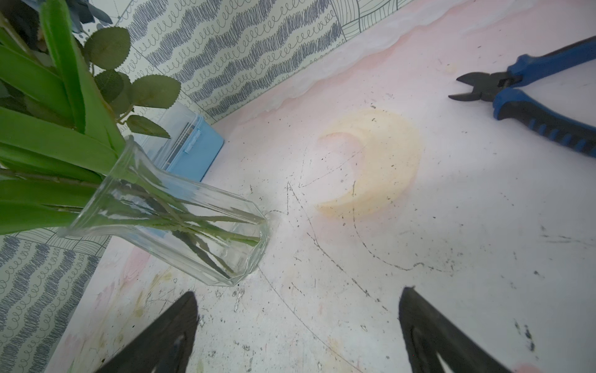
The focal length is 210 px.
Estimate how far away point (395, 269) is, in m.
0.18
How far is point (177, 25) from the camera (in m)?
0.43
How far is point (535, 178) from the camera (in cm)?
16.1
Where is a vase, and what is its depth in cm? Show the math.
Position in the image: (195, 224)
Edges: (98, 187), (252, 270)
Apparent size = sqrt((252 - 98)**2 + (270 - 187)**2) = 175 px
True size ~ 18.1 cm
Distance from the camera = focal length * true size / apparent size = 210 * 18.1 / 175 = 21.7 cm
